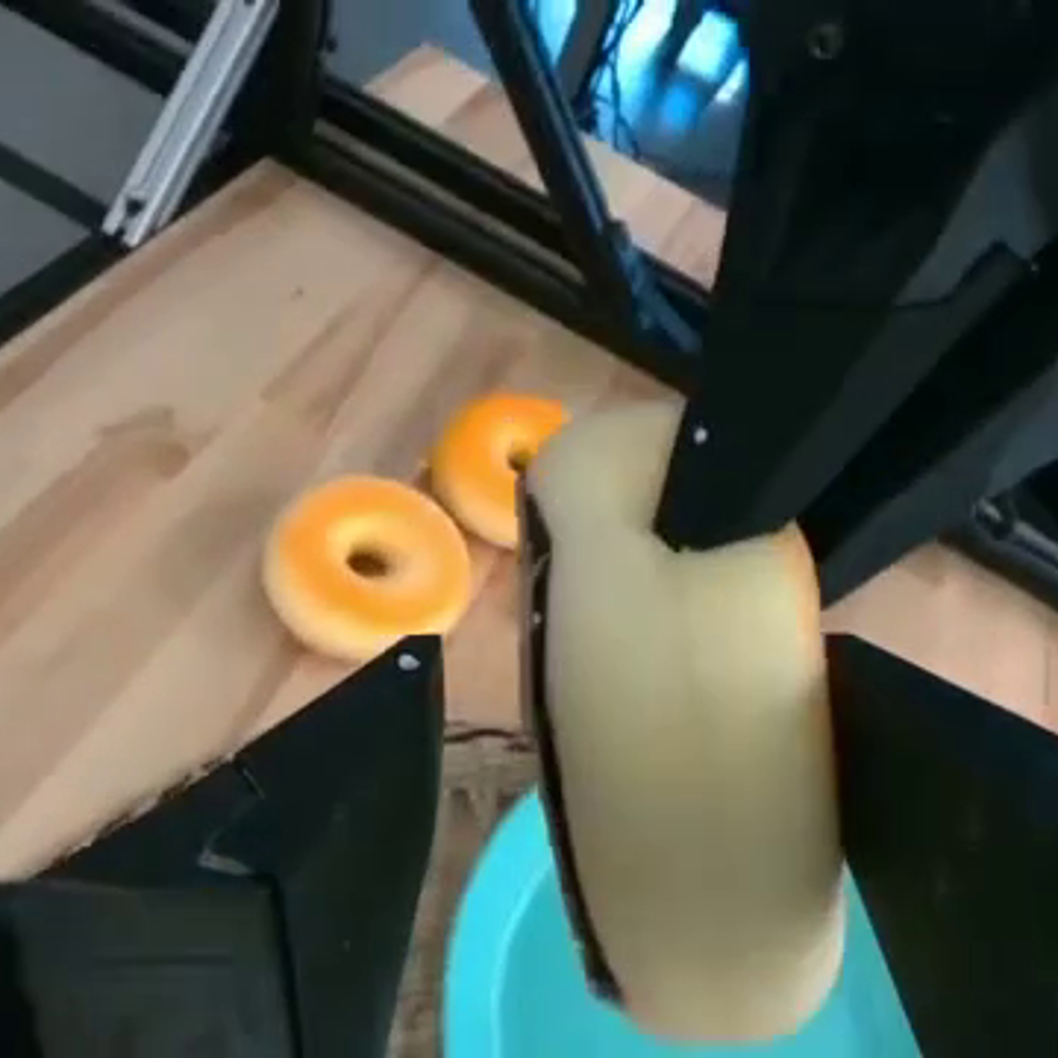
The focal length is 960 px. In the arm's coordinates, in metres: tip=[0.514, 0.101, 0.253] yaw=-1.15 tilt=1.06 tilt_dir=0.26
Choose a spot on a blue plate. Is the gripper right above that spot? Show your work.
Blue plate: pixel (524, 1012)
Where the gripper would land: (648, 683)
Gap right in the picture ~ 0.055 m (measured in the arm's xy plane; from this camera angle, the point appears left of the landing spot)
Gap up in the picture ~ 0.020 m (measured in the arm's xy plane; from this camera angle, the point appears below the landing spot)
Picture right, in the arm's axes = (cos(yaw), sin(yaw)) = (cos(-1.15), sin(-1.15)) = (0.408, -0.913)
Picture up, in the arm's axes = (-sin(yaw), cos(yaw)) = (0.913, 0.408)
Move = gap right * picture right + gap up * picture up = 0.055 * (0.408, -0.913) + 0.020 * (0.913, 0.408) = (0.041, -0.042) m
New position = tip + move = (0.514, 0.101) + (0.041, -0.042) = (0.555, 0.059) m
Length of the move = sqrt(0.041**2 + (-0.042)**2) = 0.059 m
Lined up (within 0.02 m)? 0.059 >= 0.02, so no
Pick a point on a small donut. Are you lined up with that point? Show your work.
Small donut: pixel (368, 553)
Where the gripper would land: (648, 683)
Gap right in the picture ~ -0.023 m
Gap up in the picture ~ 0.189 m
Picture right, in the arm's axes = (cos(yaw), sin(yaw)) = (cos(-1.15), sin(-1.15)) = (0.408, -0.913)
Picture up, in the arm's axes = (-sin(yaw), cos(yaw)) = (0.913, 0.408)
Move = gap right * picture right + gap up * picture up = -0.023 * (0.408, -0.913) + 0.189 * (0.913, 0.408) = (0.163, 0.098) m
New position = tip + move = (0.514, 0.101) + (0.163, 0.098) = (0.677, 0.199) m
Length of the move = sqrt(0.163**2 + 0.098**2) = 0.190 m
Lined up (within 0.02 m)? 0.190 >= 0.02, so no
